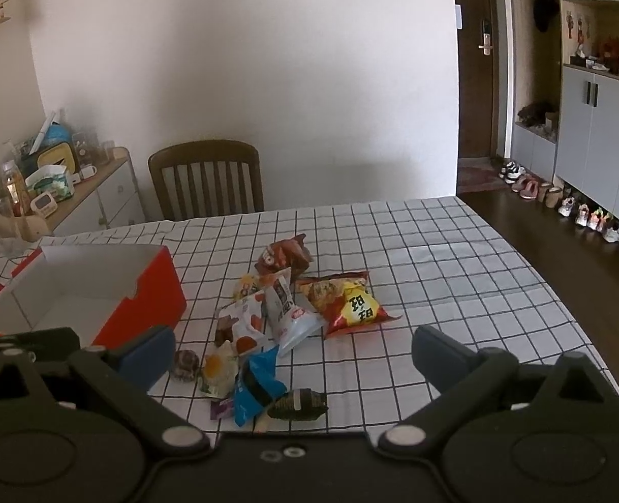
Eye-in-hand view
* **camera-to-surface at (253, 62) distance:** 115.9 cm
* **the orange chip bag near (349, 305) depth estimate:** 43.1 cm
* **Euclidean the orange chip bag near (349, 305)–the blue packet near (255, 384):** 14.2 cm
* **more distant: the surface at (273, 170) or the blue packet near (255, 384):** the surface at (273, 170)
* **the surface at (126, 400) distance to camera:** 6.4 cm
